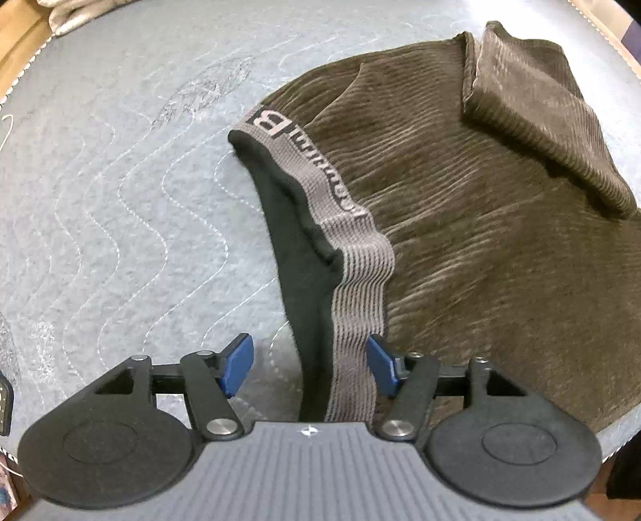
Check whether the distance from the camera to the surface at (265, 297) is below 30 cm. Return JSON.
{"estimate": true}
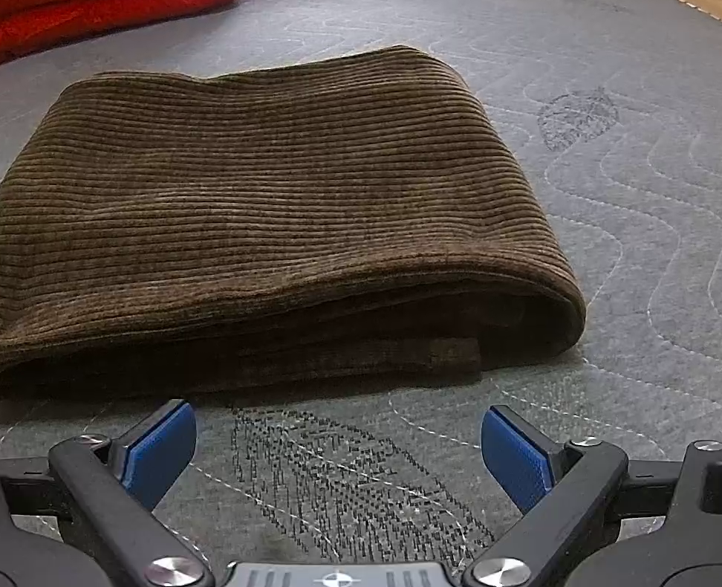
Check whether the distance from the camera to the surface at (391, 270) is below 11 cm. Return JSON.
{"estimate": false}
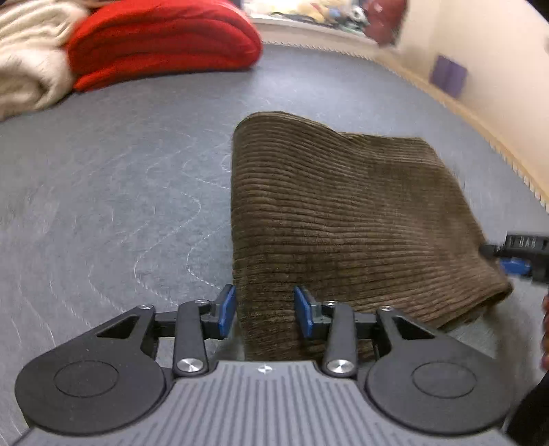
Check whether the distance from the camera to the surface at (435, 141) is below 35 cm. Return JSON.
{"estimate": false}
